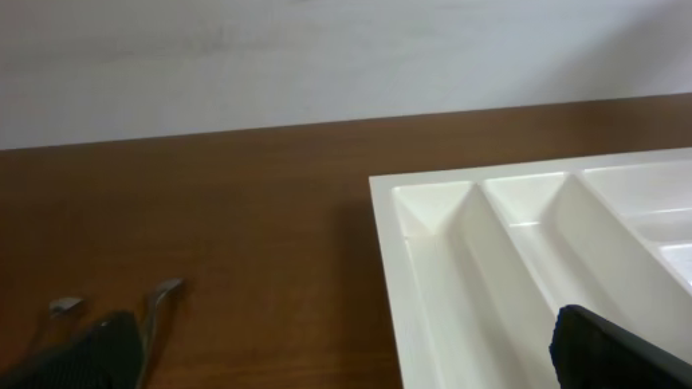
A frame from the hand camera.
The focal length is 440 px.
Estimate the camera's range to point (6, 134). Around 62.3 cm
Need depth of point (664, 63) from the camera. Around 58.7 cm
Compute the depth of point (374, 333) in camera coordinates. Around 30.3 cm
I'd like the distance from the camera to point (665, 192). Around 37.8 cm
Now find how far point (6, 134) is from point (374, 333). Around 62.9 cm
